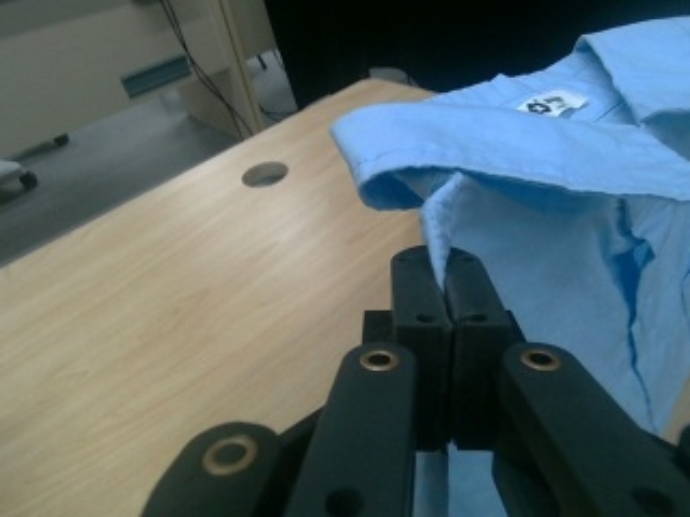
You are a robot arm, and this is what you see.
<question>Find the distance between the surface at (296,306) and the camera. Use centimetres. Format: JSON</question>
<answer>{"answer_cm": 35.2}</answer>
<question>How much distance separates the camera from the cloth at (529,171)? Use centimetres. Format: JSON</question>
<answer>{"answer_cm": 10.9}</answer>
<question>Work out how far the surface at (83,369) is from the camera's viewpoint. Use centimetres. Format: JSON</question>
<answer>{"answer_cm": 34.2}</answer>
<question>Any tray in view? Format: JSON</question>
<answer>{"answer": false}</answer>
